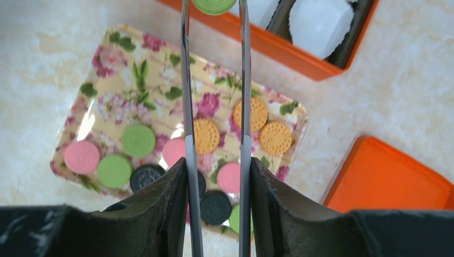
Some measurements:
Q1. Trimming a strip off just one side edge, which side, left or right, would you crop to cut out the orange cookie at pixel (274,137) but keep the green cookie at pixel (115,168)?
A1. right

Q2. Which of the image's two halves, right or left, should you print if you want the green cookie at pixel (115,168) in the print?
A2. left

